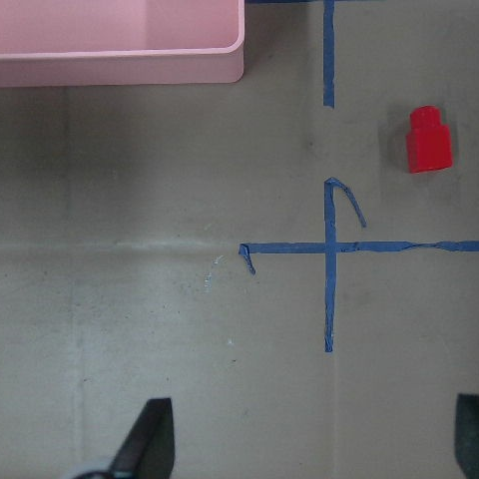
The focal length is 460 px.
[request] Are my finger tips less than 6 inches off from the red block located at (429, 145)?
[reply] No.
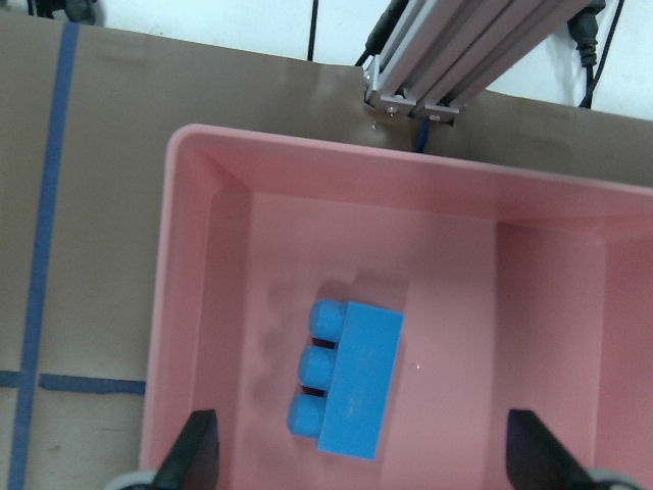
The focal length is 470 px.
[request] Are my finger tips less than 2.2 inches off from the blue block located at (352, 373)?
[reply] No.
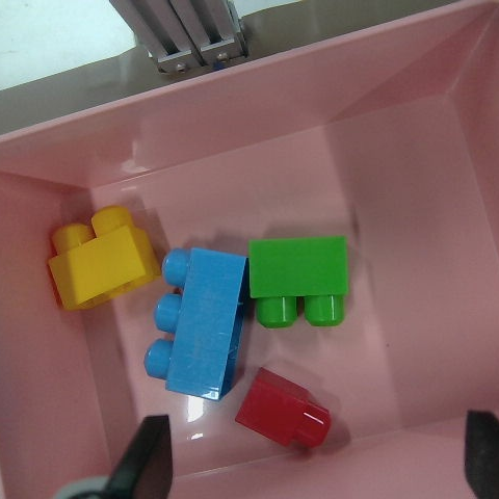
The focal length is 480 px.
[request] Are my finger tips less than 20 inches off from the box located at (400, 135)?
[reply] Yes.
